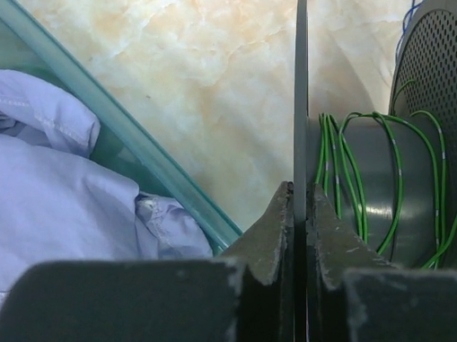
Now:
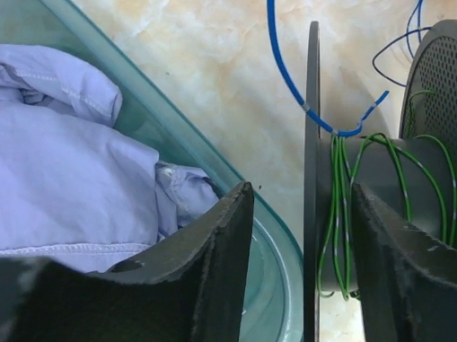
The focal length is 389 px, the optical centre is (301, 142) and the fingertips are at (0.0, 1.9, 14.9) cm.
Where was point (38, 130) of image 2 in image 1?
[8, 164]
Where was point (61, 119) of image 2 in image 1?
[33, 152]
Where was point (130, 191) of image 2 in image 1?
[108, 230]
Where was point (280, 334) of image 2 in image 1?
out of view
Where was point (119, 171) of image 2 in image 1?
[96, 207]
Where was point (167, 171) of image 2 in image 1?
[148, 202]
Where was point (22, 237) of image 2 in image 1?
out of view
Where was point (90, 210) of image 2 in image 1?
[65, 250]
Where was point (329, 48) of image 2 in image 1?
[316, 68]
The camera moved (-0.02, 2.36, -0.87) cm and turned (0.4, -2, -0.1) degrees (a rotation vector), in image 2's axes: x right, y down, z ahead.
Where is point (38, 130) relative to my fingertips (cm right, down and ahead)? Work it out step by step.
In image 1: (8, 164)
Lens distortion: small
Corrected for the turn = (8, 164) rotated by (-0.4, 2, 0.1) degrees = (29, 166)
Disparity in y = 166 - 130 = 36 px
Pixels from centre = 166 - 142 = 24 px
Depth = (focal length * move down - pixels from centre * move ahead) / disparity = (389 * 2.36 - 24 * (-0.87)) / 36 = (918.04 - (-20.88)) / 36 = 938.92 / 36 = 26.1 cm
Right of the camera ≈ -17.9 cm
Down from the camera ≈ -0.8 cm
Offset = (right, down, depth) - fingertips = (-17.9, -0.8, 26.1) - (0.0, 1.9, 14.9) = (-17.9, -2.7, 11.2) cm
Would the fingertips close on that exact spot? no
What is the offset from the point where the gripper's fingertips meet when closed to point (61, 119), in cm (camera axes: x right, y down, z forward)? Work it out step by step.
In image 1: (33, 152)
Lens distortion: small
Corrected for the turn = (33, 152) rotated by (-0.4, 2, 0.1) degrees = (52, 154)
Disparity in y = 154 - 119 = 35 px
Pixels from centre = 154 - 142 = 12 px
Depth = (focal length * move down - pixels from centre * move ahead) / disparity = (389 * 2.36 - 12 * (-0.87)) / 35 = (918.04 - (-10.44)) / 35 = 928.48 / 35 = 26.5 cm
Right of the camera ≈ -16.5 cm
Down from the camera ≈ -1.6 cm
Offset = (right, down, depth) - fingertips = (-16.5, -1.6, 26.5) - (0.0, 1.9, 14.9) = (-16.5, -3.5, 11.6) cm
Would the fingertips close on that exact spot? no
